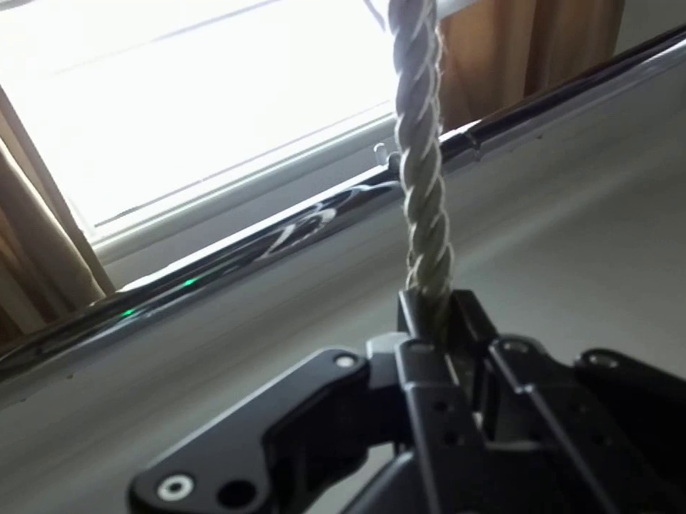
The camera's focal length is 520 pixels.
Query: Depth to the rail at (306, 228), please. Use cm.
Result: About 26.7 cm from the camera.
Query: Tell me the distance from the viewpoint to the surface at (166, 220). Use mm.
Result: Depth: 1082 mm.
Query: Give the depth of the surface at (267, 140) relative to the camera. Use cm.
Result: Approximately 126.0 cm.
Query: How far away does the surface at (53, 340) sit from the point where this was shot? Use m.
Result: It's roughly 0.232 m from the lens.
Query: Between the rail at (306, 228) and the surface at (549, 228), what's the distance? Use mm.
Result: Straight line: 1359 mm.
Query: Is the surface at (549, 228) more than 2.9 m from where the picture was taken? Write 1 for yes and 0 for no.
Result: 0
